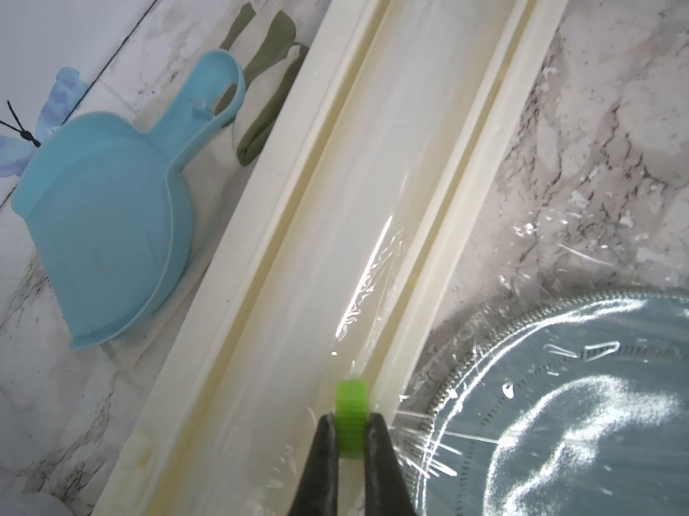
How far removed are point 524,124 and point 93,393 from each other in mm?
336

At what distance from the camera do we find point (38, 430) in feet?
0.691

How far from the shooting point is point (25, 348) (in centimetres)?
22.5

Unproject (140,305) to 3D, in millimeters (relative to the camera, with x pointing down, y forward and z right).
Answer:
(31, 196, -139)

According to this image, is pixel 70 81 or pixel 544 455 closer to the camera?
pixel 544 455

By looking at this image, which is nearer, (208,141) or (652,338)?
(652,338)

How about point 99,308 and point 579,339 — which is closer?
point 579,339

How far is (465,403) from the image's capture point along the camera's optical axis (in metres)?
0.159

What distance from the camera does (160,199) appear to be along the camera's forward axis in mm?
196

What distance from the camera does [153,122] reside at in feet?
0.734

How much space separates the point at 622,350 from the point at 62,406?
36.1 cm

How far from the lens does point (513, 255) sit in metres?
0.167

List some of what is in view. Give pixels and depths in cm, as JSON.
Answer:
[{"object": "plastic wrap", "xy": [584, 257], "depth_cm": 16.0}, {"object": "light-blue scoop dish", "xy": [105, 214], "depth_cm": 21.1}, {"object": "green slider", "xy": [351, 415], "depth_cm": 9.0}]

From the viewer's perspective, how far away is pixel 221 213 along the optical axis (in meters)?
0.201

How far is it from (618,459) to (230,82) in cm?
28.4

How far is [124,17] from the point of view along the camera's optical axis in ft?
0.868

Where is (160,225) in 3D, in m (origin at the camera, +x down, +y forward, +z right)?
(-0.020, 0.196, -0.125)

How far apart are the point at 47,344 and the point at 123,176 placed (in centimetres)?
14.0
